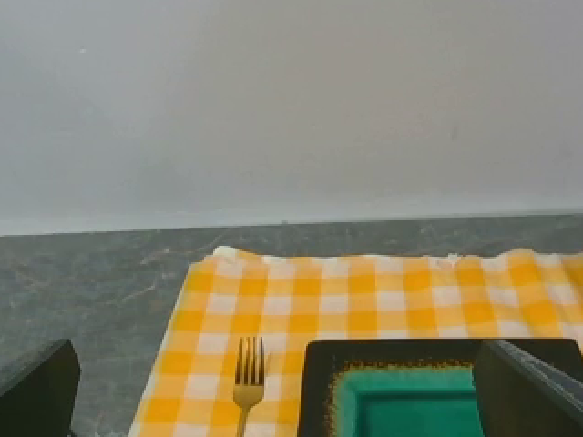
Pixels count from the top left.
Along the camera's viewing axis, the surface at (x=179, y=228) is 79.5cm out.
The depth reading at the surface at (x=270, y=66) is 71.7cm.
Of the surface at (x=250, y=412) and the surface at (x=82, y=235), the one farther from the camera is the surface at (x=82, y=235).
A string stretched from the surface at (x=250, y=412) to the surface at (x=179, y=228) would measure 31.2cm.
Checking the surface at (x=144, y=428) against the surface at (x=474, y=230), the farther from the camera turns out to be the surface at (x=474, y=230).
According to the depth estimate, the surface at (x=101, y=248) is 76.3cm from the camera.
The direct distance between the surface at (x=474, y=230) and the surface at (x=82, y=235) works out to 42.2cm.
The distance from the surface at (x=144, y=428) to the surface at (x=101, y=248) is 28.8cm.
